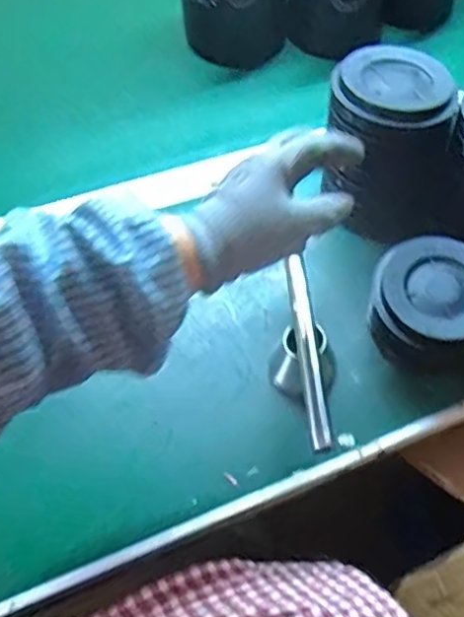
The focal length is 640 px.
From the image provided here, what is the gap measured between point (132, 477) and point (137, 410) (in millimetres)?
59

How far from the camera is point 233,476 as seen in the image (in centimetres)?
55.3

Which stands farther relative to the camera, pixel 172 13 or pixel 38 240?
pixel 172 13

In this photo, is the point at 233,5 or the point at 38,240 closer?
the point at 38,240

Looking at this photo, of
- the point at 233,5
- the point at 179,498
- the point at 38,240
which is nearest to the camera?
the point at 38,240

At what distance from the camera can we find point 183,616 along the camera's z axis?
0.423 metres

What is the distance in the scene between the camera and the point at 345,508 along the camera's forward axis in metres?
1.070

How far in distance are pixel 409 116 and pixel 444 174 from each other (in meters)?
0.096

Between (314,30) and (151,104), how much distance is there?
229 mm

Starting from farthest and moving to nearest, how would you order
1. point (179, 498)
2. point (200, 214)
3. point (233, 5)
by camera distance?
point (233, 5) > point (179, 498) > point (200, 214)

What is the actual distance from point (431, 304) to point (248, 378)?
18.5cm

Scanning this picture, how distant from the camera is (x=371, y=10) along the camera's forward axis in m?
0.798

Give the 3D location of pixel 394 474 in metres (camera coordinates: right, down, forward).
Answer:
(0.276, 0.281, 1.054)

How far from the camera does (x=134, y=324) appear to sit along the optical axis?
39.8 centimetres

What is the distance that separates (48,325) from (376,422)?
0.333 metres

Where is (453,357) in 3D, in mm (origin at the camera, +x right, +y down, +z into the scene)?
(215, 47, 593)

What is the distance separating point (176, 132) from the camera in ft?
2.586

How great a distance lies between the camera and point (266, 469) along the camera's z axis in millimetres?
555

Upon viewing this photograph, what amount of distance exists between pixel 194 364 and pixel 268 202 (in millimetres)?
234

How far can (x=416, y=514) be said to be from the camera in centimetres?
103.8

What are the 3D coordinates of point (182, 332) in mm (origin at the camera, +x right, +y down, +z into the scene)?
(-44, 23, 627)

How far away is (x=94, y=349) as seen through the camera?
39.1 cm

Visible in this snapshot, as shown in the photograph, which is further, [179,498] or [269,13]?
[269,13]
